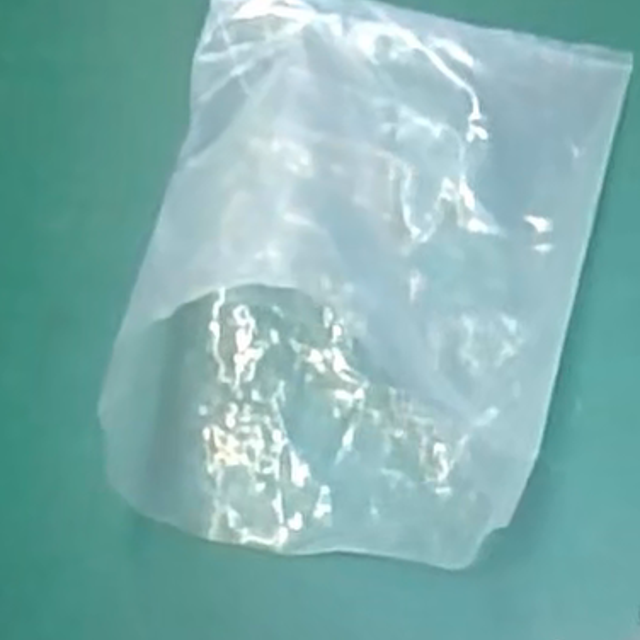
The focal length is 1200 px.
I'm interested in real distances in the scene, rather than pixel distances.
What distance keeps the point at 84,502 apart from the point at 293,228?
105mm

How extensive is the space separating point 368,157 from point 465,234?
0.044m

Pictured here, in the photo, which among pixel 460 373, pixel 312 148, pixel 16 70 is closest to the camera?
pixel 460 373

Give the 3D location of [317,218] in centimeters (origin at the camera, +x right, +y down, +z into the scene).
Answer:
(-0.1, -3.2, 37.4)

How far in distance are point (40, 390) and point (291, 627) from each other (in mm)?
102

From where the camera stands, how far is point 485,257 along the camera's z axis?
0.359 meters

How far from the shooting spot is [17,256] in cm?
38.5

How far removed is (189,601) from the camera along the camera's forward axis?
1.005 ft

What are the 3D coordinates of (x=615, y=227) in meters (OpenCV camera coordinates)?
(0.091, -0.028, 0.364)

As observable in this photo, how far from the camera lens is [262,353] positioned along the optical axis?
1.146 ft

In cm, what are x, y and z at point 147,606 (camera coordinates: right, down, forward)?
(-4.3, 7.2, 30.7)

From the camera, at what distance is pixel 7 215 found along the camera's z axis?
0.395 meters

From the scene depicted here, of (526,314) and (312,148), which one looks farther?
(312,148)

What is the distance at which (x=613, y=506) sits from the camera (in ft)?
1.019

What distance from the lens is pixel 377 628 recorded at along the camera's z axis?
11.69 inches

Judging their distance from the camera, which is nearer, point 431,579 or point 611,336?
point 431,579

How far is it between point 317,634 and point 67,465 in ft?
0.277

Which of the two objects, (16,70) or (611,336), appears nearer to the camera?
(611,336)

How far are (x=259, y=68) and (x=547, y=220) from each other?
0.105 metres

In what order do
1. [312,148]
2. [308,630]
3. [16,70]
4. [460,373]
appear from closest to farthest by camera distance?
[308,630] < [460,373] < [312,148] < [16,70]

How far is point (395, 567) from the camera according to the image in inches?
12.01

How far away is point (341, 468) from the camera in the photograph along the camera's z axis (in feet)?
1.063

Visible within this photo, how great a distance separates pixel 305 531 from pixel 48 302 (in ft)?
0.371
